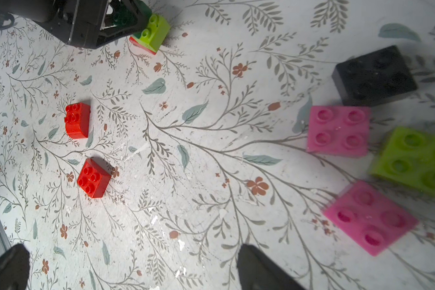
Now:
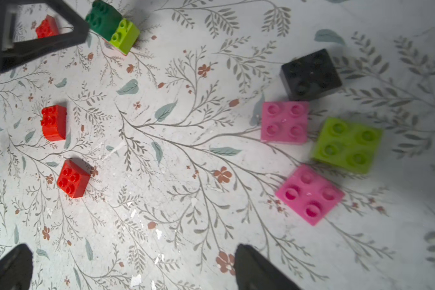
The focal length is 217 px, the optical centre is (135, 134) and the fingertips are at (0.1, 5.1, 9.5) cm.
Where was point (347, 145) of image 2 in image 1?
[424, 162]
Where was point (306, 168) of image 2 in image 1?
[364, 185]
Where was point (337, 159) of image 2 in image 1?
[409, 178]
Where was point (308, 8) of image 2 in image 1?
out of view
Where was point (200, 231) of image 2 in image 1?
[229, 247]
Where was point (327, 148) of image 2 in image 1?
[395, 164]
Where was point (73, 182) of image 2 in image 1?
[93, 182]
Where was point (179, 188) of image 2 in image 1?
[206, 197]
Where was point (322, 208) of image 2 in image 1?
[386, 235]
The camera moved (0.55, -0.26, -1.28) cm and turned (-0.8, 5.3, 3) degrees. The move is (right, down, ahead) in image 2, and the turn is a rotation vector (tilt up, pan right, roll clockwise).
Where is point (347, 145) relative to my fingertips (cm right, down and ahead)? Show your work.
In image 1: (424, 162)
Lens distortion: small
Corrected for the turn = (424, 162) rotated by (0.8, -5.3, -3) degrees = (375, 143)
Disparity in x = 375 - 347 = 28 px
Pixels from centre = 375 - 135 = 240 px
Depth = (focal length * move right - pixels from centre * move ahead) / disparity = (217 * 0.55 - 240 * (-1.28)) / 28 = (119.35 - (-307.2)) / 28 = 426.55 / 28 = 15.2 cm
Right of the camera: about 15.0 cm
Down from the camera: about 0.8 cm
Offset = (right, down, depth) - fingertips = (15.0, 0.8, 15.2) - (0.1, 5.1, 9.5) = (14.9, -4.3, 5.7) cm
Between the fingers? no
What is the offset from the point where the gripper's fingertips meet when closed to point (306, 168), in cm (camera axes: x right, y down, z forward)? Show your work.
In image 1: (364, 185)
Lens distortion: small
Corrected for the turn = (364, 185) rotated by (0.8, -5.3, -3) degrees = (327, 167)
Disparity in x = 327 - 306 = 21 px
Pixels from centre = 327 - 135 = 192 px
Depth = (focal length * move right - pixels from centre * move ahead) / disparity = (217 * 0.55 - 192 * (-1.28)) / 21 = (119.35 - (-245.76)) / 21 = 365.11 / 21 = 17.4 cm
Right of the camera: about 13.8 cm
Down from the camera: about 2.6 cm
Offset = (right, down, depth) - fingertips = (13.8, 2.6, 17.4) - (0.1, 5.1, 9.5) = (13.7, -2.5, 7.9) cm
Between the fingers? no
